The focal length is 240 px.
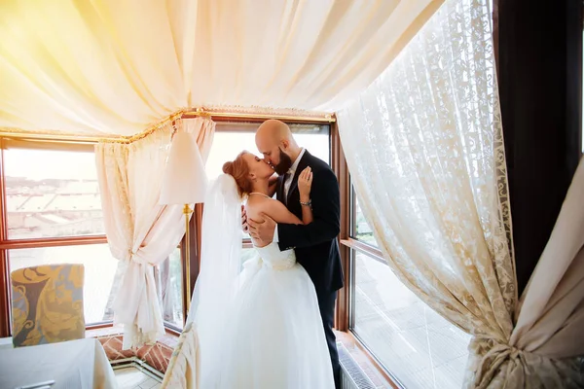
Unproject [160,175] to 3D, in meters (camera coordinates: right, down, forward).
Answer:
(-1.14, -0.16, 2.04)

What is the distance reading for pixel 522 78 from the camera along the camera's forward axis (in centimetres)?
69

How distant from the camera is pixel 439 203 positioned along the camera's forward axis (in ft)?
2.76

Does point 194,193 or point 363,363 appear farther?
point 363,363

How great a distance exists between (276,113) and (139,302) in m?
2.03

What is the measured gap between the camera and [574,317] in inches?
23.4

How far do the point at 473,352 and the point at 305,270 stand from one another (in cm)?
79

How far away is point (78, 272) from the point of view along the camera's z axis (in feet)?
5.65

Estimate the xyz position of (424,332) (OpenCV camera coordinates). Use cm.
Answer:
(81, 84, 145)

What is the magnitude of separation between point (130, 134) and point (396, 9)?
2.41 m

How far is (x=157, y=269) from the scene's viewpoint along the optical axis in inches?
92.6

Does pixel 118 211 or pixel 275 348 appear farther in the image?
pixel 118 211

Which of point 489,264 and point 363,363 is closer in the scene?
point 489,264

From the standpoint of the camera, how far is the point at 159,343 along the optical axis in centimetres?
211

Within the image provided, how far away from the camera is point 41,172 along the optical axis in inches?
89.6

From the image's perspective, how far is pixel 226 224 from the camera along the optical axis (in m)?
1.37

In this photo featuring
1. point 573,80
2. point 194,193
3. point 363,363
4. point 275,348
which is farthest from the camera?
point 363,363

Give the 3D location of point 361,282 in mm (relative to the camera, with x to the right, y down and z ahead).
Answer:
(607, 769, 2068)

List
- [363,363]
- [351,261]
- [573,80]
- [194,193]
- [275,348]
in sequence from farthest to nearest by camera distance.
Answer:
[351,261]
[363,363]
[194,193]
[275,348]
[573,80]

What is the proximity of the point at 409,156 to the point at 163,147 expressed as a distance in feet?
6.35

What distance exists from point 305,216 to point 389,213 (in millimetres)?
420

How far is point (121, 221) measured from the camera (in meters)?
2.20

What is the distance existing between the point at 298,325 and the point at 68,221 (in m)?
2.55
